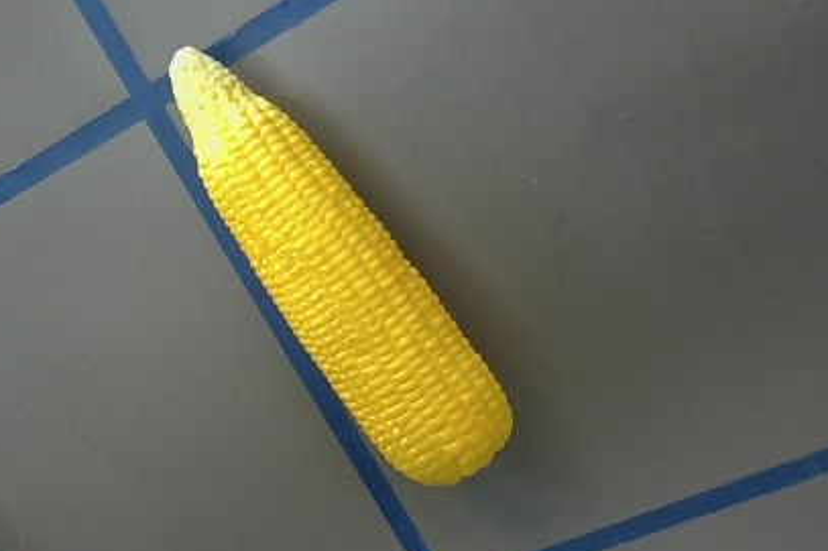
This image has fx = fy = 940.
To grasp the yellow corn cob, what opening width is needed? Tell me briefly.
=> Around 4.6cm across.
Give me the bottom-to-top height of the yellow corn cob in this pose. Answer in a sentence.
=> I'd say 4.5cm.
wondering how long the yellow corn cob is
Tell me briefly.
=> Estimated 18.1cm.
